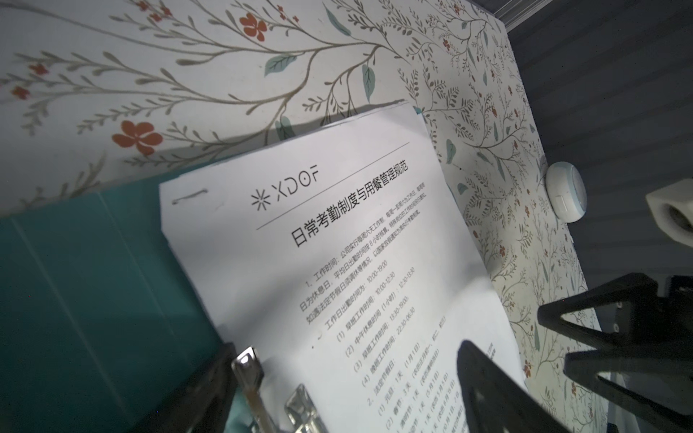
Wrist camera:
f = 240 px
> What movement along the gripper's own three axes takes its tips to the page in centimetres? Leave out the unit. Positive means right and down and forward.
(-1.4, -1.6, +5.7)
